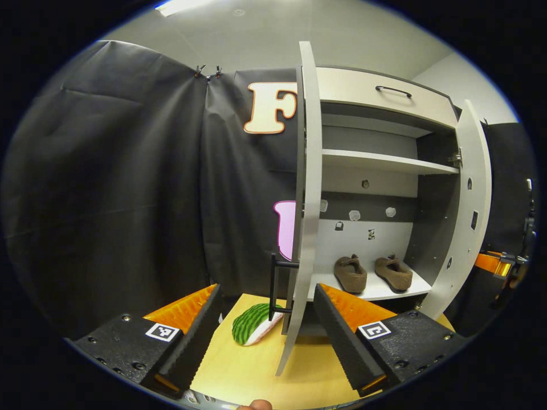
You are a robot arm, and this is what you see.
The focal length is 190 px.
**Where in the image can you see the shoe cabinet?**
x=387, y=102

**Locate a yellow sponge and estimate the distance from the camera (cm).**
yellow sponge not found

